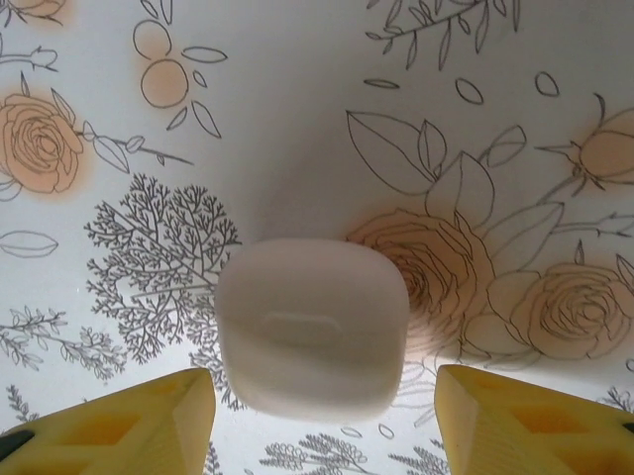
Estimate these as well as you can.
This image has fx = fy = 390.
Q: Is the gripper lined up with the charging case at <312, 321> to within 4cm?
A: Yes.
